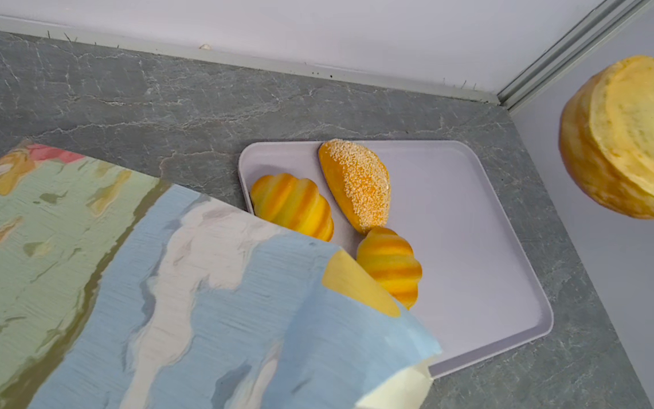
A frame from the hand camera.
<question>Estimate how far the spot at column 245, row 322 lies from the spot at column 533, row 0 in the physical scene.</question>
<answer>66.0 centimeters.</answer>
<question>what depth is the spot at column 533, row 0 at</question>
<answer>62.9 centimeters.</answer>
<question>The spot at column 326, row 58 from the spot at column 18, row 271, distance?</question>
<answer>48.4 centimeters.</answer>
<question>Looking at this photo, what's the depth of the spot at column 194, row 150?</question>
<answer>39.5 centimeters.</answer>
